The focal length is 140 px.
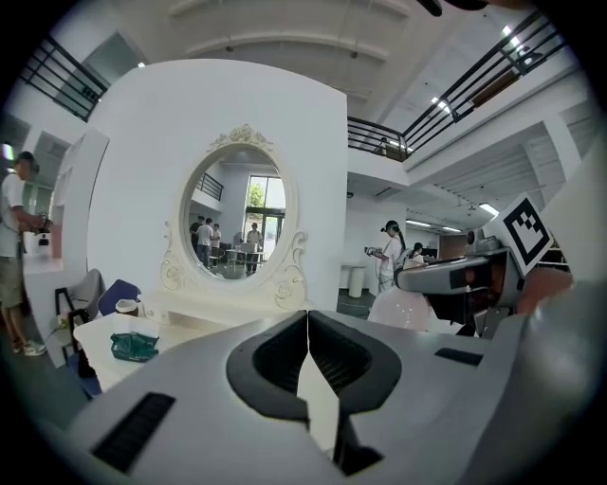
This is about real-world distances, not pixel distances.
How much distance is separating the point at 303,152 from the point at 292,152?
0.049 metres

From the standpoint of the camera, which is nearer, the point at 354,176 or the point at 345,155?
the point at 345,155

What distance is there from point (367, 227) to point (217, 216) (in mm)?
3496

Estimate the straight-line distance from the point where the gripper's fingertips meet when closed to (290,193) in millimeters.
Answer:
469

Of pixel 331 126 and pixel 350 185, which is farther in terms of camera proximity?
pixel 350 185

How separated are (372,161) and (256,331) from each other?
9.218 feet

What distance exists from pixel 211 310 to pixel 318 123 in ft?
3.012

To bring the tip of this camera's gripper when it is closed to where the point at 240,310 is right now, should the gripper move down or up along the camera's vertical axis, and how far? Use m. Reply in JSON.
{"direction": "down", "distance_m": 0.208}

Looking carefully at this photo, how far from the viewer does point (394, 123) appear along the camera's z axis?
2.711m

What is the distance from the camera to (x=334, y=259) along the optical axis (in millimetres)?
566

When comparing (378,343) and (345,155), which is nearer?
(378,343)

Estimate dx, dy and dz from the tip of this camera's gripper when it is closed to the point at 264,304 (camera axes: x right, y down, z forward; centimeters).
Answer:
(-16.2, 18.5, 39.9)

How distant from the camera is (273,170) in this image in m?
0.534

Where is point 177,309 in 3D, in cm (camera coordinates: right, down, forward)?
(-46.6, 24.8, 39.4)

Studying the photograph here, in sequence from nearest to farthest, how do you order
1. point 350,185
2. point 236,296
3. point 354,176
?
point 236,296
point 354,176
point 350,185

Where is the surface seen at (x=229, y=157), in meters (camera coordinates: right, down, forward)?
(-0.326, -0.370, 0.531)

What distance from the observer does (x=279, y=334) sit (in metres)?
0.070

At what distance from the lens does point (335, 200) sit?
1.869 ft

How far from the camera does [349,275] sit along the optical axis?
3.225 metres

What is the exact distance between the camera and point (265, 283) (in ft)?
1.669

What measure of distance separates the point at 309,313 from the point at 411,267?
13.0 cm

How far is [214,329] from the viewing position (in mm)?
447

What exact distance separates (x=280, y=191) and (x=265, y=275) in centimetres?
32.4

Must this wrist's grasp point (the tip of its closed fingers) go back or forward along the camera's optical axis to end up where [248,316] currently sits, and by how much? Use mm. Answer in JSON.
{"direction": "forward", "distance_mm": 351}

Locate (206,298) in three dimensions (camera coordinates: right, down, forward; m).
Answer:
(-0.404, 0.234, 0.497)

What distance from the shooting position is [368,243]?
3.424 m

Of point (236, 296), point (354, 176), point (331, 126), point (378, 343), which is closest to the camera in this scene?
point (378, 343)
